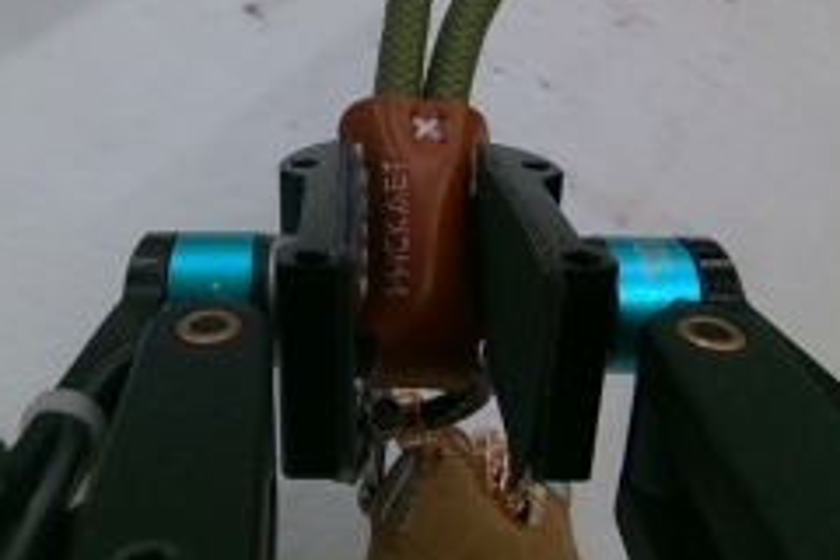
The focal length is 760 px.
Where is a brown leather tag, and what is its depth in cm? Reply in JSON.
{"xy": [418, 134], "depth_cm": 11.0}
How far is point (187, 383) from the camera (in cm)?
6.3
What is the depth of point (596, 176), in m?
0.205
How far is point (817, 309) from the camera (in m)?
0.188
